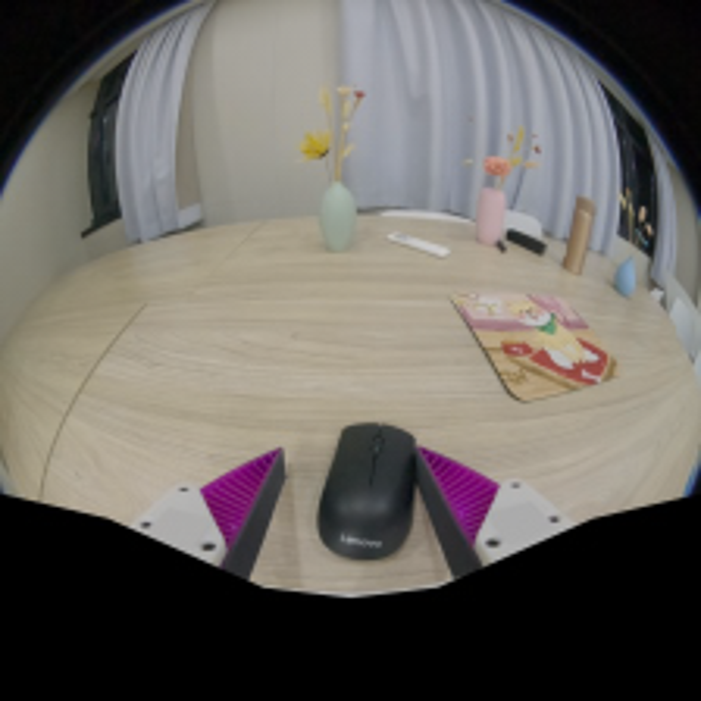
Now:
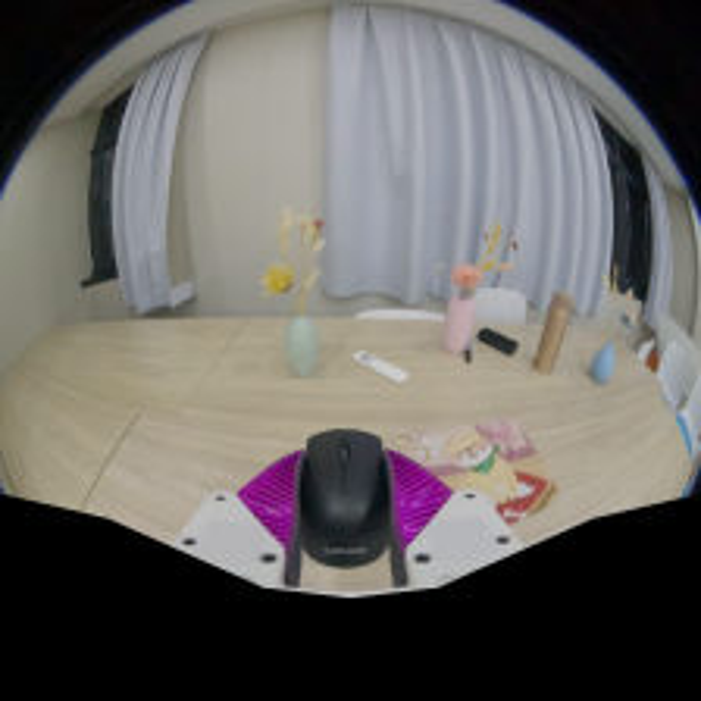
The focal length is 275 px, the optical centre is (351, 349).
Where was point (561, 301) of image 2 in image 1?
[585, 204]
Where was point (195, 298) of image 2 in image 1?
[203, 221]
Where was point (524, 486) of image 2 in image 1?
[589, 353]
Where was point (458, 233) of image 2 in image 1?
[476, 152]
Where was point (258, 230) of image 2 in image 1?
[271, 148]
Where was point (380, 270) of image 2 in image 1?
[398, 184]
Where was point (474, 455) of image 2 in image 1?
[535, 317]
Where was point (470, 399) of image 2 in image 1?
[515, 276]
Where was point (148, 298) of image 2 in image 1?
[154, 226]
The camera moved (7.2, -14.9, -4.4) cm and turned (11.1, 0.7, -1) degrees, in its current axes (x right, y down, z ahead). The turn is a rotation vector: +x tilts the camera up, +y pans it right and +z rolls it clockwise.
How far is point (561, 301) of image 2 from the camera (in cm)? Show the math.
Same point in image 1: (585, 204)
Lens distortion: too large to triangulate
Estimated depth ≈ 49.6 cm
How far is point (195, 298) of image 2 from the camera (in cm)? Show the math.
Same point in image 1: (203, 221)
Lens distortion: too large to triangulate
Estimated depth ≈ 124.2 cm
